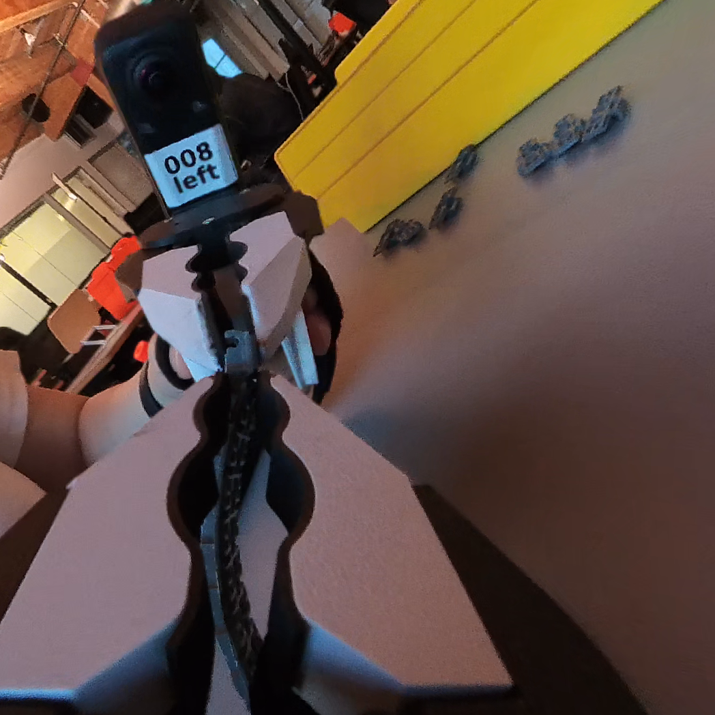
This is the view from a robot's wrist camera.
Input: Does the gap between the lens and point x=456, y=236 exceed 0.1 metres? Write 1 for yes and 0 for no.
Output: 1
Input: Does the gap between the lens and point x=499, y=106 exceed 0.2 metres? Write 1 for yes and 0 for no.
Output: 1
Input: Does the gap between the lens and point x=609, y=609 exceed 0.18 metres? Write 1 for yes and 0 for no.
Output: 0
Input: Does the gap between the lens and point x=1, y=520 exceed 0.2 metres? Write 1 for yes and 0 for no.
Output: 1
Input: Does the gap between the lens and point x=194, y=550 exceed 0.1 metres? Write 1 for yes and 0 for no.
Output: 0
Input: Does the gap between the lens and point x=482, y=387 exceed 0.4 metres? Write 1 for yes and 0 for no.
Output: 0
